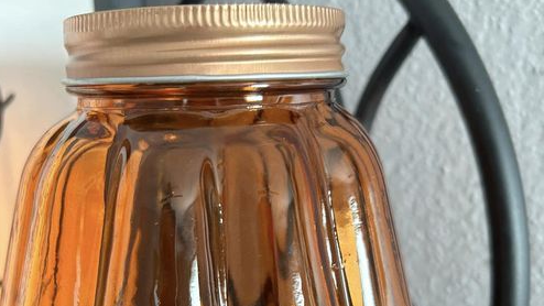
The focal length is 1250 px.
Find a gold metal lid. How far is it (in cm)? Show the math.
Pixel: (204, 43)
Edge pixels: (65, 45), (338, 39)
Size in pixels = √((338 − 65)² + (45 − 39)²) = 273 px
Actual size ≈ 7.7 cm
Distance from the camera = focal length × actual size ÷ size in pixels = 1250 × 7.7 ÷ 273 = 35.3 cm
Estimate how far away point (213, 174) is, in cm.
36.1
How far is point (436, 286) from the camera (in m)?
0.537
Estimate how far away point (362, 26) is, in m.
0.518
